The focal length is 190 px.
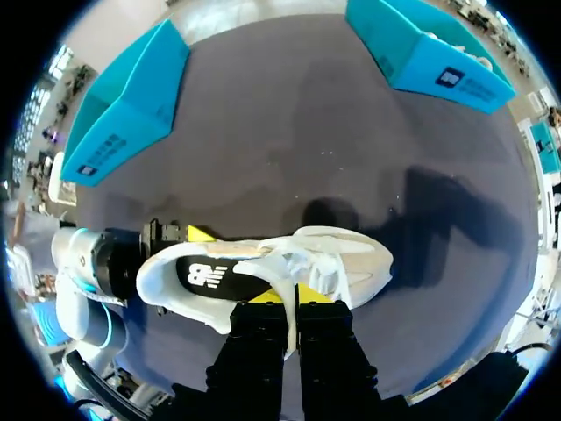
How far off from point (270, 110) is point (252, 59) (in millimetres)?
155

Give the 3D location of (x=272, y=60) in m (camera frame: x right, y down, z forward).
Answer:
(-0.039, -0.290, 0.255)

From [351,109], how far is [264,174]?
0.168 meters

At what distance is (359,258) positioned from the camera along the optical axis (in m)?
0.169

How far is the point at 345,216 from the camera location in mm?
233

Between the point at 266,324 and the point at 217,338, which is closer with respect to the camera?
the point at 266,324

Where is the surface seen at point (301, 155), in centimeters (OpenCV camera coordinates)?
(1.1, -8.1, 24.1)

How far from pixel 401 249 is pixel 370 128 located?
181mm

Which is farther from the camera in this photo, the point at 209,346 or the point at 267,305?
the point at 209,346

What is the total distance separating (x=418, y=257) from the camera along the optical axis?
0.220 meters

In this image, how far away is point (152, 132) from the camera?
0.236 metres

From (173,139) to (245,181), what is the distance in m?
0.174

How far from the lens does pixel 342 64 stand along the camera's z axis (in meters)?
0.244

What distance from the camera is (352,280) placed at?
16.1 centimetres

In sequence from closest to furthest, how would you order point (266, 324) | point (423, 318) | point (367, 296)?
1. point (266, 324)
2. point (367, 296)
3. point (423, 318)

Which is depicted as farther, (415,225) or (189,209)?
(189,209)

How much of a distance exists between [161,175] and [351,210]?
314 mm

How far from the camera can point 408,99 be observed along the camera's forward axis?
231 millimetres

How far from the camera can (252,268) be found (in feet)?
0.364

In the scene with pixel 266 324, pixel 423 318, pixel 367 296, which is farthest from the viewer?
pixel 423 318

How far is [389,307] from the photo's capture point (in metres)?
0.220

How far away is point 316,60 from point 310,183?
9.67 inches

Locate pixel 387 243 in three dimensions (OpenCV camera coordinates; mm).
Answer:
(129, 38, 226)
